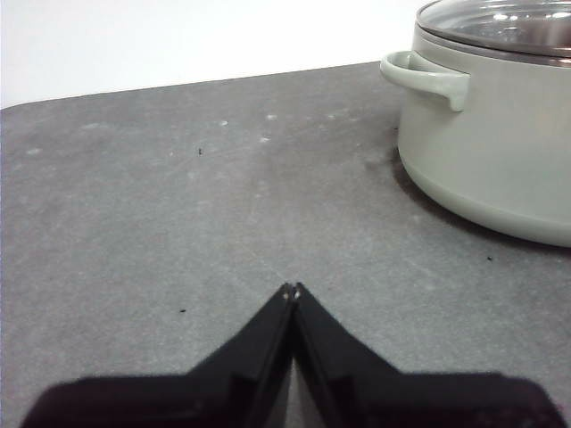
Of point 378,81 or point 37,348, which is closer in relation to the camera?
point 37,348

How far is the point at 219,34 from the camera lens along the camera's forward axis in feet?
2.176

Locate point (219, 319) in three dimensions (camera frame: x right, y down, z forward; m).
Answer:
(-0.047, 0.068, 0.262)

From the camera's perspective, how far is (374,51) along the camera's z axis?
0.729 metres

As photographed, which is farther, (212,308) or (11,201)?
(11,201)

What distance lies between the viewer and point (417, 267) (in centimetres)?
28.9

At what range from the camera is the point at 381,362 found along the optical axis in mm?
81

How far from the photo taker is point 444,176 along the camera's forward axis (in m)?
0.303

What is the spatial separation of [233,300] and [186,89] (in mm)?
486

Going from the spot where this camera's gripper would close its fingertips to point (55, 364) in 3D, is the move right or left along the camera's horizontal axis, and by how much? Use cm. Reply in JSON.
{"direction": "left", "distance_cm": 14.1}

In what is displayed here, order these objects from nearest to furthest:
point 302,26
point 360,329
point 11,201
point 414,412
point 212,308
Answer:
point 414,412
point 360,329
point 212,308
point 11,201
point 302,26

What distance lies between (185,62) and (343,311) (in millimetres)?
563

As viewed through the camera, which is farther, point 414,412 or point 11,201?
point 11,201

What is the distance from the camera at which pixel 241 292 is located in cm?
28.0

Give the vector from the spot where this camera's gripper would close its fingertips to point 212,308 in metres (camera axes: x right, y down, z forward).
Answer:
(-0.053, 0.036, 0.138)

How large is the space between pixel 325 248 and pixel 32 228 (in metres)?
0.259

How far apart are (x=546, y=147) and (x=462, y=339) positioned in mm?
125

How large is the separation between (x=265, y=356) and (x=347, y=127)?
43.8 cm

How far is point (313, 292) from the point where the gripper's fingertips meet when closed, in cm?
14.6

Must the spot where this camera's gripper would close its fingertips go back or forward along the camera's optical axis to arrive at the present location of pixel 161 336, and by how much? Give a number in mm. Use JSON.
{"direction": "forward", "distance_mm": 121}

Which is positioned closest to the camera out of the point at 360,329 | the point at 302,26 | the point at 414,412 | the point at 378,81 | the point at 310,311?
the point at 414,412

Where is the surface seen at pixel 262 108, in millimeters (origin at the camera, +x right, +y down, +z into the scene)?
(-42, -150, 571)

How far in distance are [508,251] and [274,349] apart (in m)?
0.265

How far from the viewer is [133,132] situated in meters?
0.523

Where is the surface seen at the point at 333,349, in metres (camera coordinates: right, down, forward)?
(0.009, 0.029, 0.087)

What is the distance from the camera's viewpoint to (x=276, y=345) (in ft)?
0.296

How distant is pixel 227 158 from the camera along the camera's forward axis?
448mm
